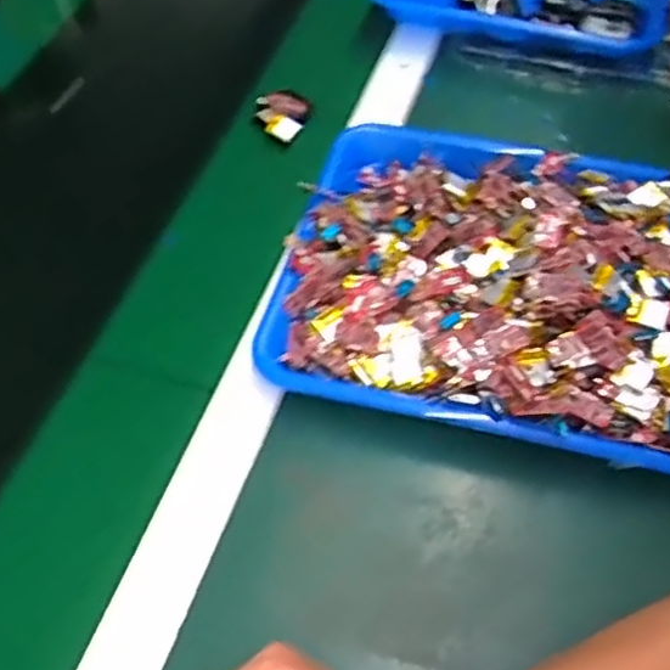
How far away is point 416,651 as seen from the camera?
39.6cm

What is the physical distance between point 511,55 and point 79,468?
1.620ft

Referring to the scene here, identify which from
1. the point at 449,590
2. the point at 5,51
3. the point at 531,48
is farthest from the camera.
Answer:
the point at 5,51

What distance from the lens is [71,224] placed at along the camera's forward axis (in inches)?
29.93

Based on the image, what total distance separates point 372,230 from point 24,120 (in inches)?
37.57

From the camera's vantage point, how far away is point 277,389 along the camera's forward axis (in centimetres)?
47.6

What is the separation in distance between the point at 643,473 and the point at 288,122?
0.382 meters

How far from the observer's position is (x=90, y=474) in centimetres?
48.7

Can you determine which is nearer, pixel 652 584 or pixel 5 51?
pixel 652 584

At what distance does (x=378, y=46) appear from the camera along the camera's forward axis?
72.8 centimetres

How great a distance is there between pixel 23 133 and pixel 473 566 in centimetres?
112.8

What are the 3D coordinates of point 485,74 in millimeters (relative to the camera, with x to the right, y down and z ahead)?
(134, -229, 723)

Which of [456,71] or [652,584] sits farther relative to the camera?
[456,71]

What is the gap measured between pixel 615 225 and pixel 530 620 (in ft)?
0.866

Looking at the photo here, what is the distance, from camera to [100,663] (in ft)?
1.274

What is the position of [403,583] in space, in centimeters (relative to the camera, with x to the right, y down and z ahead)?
(3.8, 13.7, 42.2)

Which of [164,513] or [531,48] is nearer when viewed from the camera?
[164,513]

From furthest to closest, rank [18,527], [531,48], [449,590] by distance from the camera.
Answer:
[531,48], [18,527], [449,590]

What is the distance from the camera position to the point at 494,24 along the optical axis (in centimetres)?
68.0

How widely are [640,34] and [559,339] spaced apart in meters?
0.349

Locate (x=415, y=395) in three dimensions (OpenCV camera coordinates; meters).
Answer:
(0.048, 0.037, 0.467)

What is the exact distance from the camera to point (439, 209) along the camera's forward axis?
0.543 metres

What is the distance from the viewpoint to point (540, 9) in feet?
2.302
